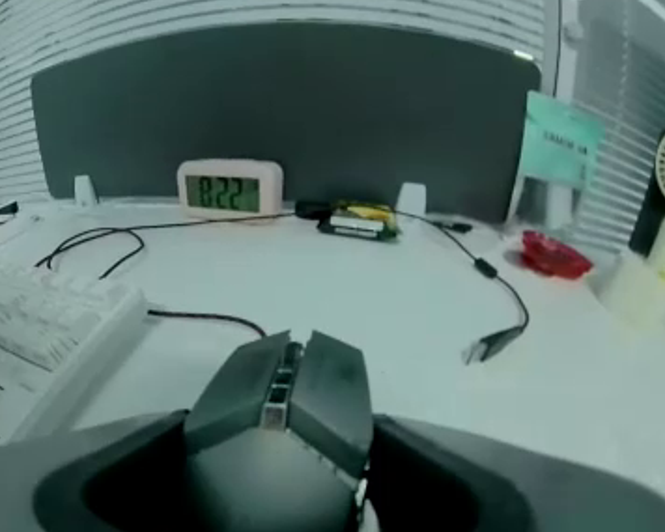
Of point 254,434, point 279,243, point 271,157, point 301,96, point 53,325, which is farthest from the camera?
point 271,157

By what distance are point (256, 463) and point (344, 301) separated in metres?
0.145

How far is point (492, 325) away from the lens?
0.204 meters

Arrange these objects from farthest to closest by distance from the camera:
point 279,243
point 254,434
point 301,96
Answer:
point 301,96 > point 279,243 > point 254,434

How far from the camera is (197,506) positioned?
68 mm

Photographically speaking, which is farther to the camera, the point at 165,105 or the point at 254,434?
the point at 165,105

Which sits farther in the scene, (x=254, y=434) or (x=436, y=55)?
(x=436, y=55)

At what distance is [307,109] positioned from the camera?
0.337m

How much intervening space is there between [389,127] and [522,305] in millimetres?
258

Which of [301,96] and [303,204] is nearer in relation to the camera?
[301,96]

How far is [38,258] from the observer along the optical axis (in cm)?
21.1

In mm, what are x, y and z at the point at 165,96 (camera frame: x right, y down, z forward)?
(-223, -243, 314)

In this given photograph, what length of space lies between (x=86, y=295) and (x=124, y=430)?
0.120 metres

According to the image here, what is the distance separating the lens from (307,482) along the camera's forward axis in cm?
7.6

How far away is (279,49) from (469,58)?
241mm

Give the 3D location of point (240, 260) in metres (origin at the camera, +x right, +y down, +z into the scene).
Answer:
(-0.087, -0.006, 0.255)

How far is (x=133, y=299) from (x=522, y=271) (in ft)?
1.221

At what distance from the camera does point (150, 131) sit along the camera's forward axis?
335 mm

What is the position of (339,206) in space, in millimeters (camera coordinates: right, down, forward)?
(9, -75, 352)

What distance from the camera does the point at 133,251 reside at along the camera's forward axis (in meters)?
0.252

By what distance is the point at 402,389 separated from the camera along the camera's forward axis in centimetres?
14.4

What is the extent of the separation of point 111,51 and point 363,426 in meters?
0.526

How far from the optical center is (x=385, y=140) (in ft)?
1.171
